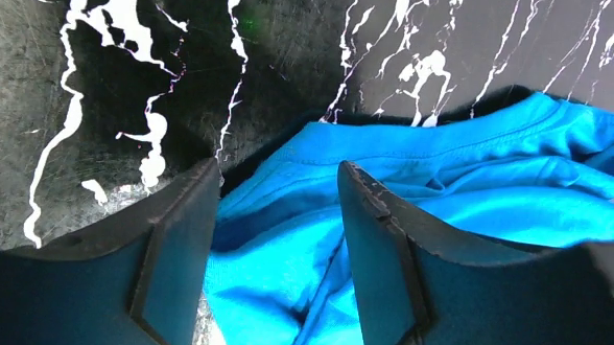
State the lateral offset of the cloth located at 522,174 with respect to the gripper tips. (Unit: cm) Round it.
Right: 13 centimeters
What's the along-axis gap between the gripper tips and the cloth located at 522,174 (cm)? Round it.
4 centimeters
